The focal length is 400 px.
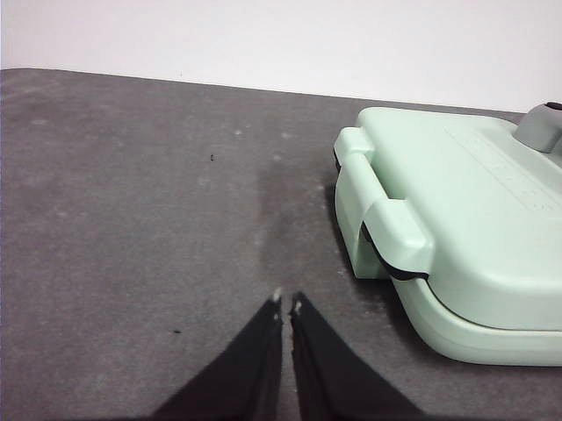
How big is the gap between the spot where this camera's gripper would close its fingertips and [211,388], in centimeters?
5.2

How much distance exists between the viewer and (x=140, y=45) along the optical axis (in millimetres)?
634

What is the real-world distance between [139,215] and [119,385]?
162 millimetres

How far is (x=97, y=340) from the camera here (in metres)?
0.240

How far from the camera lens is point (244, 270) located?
305 millimetres

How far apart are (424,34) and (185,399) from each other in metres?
0.728

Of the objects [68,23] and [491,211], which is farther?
[68,23]

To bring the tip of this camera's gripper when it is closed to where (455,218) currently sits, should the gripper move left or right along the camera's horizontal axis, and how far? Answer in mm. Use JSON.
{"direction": "right", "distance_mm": 98}

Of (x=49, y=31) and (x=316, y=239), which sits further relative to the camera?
(x=49, y=31)

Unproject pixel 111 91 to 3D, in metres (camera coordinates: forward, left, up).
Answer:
(0.594, 0.262, 0.177)

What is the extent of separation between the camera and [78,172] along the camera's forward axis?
0.392 meters

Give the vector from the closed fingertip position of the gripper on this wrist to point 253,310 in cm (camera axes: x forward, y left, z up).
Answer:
(15.0, 2.4, -3.9)

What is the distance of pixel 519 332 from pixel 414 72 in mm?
590

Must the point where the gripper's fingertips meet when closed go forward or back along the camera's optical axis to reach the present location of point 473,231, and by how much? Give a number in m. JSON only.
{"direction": "forward", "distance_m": 0.103}

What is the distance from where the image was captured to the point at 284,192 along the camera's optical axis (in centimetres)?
41.0

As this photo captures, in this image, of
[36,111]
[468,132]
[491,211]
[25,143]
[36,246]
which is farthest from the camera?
[36,111]

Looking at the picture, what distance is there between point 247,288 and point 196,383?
216mm

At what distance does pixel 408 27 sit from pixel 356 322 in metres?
0.564

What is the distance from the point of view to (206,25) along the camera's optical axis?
0.628 m

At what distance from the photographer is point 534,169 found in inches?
11.91

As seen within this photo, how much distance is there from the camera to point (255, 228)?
35.2 cm

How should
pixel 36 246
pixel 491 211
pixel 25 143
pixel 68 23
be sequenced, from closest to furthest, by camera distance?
pixel 491 211
pixel 36 246
pixel 25 143
pixel 68 23

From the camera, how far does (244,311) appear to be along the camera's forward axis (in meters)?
0.272

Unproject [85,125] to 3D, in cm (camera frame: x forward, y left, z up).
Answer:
(48.1, 24.2, 10.2)

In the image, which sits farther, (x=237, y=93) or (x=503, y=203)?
(x=237, y=93)

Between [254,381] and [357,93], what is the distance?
2.288ft

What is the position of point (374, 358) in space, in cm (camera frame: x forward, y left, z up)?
(25.3, -5.5, -9.3)
